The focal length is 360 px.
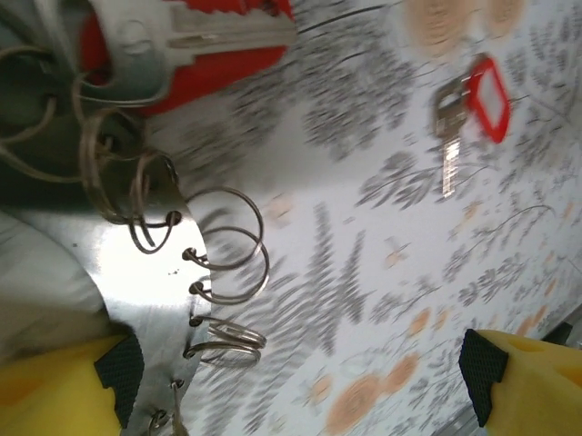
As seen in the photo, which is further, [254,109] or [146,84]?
[254,109]

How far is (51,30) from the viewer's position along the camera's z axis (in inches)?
2.45

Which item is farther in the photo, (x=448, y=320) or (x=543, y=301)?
(x=543, y=301)

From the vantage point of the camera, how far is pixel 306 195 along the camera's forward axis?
116mm

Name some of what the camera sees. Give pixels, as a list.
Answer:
- keyring [263,248]

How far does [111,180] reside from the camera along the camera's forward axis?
0.255ft

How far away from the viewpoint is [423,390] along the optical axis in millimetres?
250

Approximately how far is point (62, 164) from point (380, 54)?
9.4cm

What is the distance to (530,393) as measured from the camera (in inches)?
2.66

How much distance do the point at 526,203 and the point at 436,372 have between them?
134 mm

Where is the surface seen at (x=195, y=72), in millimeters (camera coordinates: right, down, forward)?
(-20, -30, 72)

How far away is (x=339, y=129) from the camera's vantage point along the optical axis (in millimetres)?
113

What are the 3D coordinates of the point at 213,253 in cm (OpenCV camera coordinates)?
(-2.3, 1.0, 10.2)

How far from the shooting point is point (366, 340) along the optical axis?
0.570 ft

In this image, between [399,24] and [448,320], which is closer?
[399,24]

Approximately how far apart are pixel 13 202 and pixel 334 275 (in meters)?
0.103

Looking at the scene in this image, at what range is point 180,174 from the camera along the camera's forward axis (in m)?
0.088

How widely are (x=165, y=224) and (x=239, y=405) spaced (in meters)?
0.084
